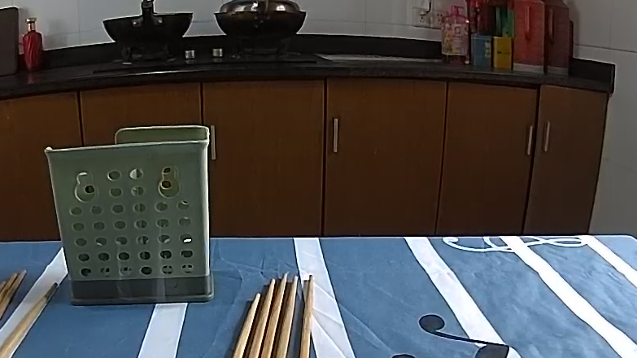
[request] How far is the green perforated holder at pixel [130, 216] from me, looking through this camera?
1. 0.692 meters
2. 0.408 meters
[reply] 2
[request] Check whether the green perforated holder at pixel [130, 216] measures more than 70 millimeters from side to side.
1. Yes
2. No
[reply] 1
